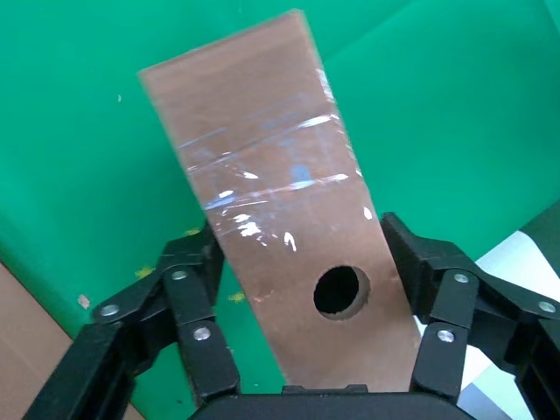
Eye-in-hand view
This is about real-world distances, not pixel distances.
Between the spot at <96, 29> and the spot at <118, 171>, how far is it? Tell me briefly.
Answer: Straight line: 4.1 inches.
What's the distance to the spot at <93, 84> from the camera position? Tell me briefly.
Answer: 11.0 inches.
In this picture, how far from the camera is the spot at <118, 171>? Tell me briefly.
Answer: It's roughly 11.7 inches from the lens.
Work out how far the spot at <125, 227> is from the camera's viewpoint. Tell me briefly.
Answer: I'd estimate 12.1 inches.
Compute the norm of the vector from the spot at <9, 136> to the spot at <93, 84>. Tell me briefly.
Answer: Around 2.8 inches, point to point.
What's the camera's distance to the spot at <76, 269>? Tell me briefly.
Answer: Close to 12.1 inches.
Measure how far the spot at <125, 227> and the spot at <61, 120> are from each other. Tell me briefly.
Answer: The distance is about 3.7 inches.
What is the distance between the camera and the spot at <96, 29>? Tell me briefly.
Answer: I'd say 10.8 inches.
